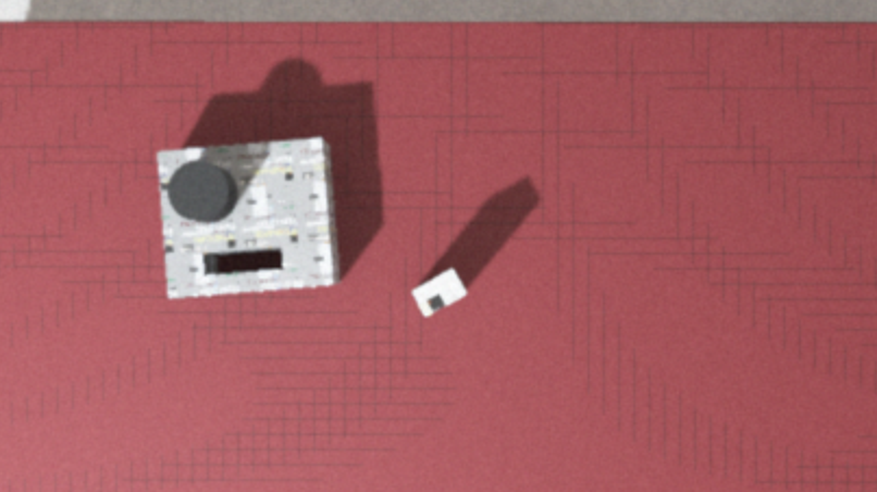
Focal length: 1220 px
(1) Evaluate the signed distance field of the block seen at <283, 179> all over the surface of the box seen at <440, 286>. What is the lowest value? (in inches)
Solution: About 3 in.
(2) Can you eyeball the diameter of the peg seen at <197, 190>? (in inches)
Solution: About 2 in.
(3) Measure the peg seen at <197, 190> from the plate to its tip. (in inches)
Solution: About 2 in.
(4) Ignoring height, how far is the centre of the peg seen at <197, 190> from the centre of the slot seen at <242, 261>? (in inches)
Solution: About 3 in.
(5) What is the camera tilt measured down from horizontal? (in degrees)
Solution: About 89 deg.
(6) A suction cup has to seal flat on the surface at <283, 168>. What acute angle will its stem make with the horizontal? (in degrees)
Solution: About 90 deg.
